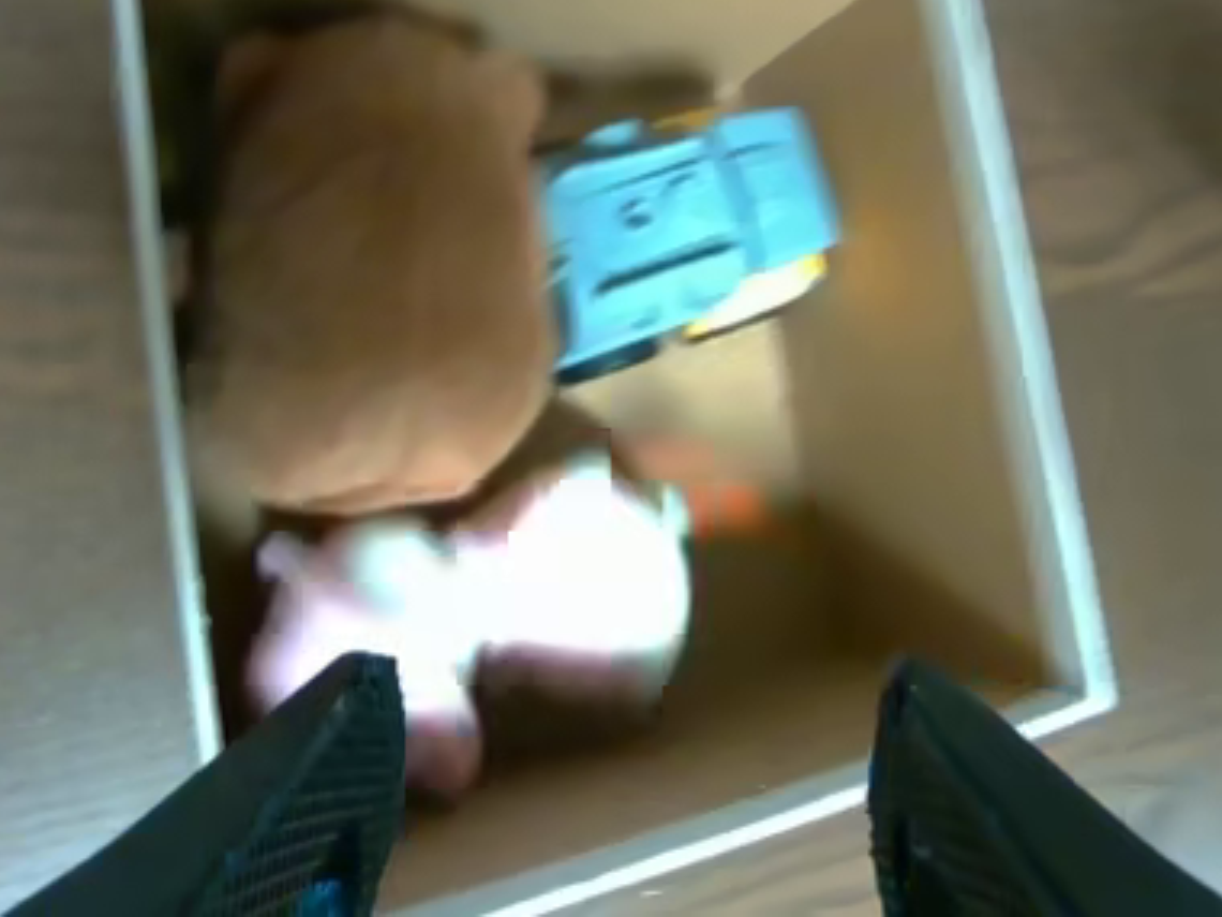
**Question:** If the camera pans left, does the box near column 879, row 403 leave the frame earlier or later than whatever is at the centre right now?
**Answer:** earlier

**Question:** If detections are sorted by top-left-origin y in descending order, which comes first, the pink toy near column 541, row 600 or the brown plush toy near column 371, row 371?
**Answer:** the pink toy

